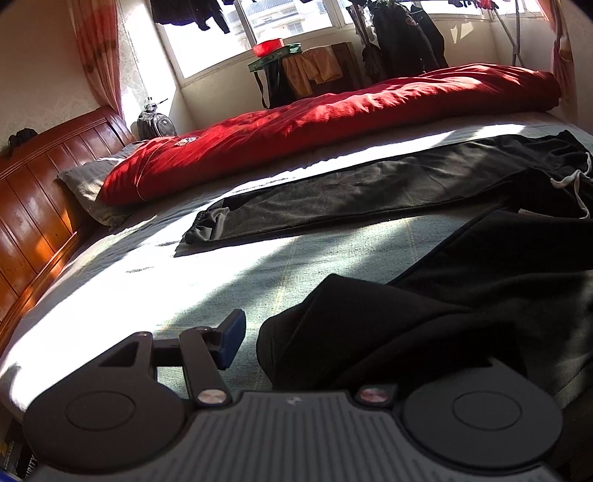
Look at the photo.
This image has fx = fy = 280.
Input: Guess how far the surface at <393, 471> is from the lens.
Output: approximately 3.8 centimetres
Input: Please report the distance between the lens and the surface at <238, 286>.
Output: approximately 36.2 centimetres
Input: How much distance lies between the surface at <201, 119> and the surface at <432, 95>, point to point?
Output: approximately 230.8 centimetres
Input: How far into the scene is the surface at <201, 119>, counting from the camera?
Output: approximately 235.5 centimetres
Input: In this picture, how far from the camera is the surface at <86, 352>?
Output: approximately 33.8 centimetres
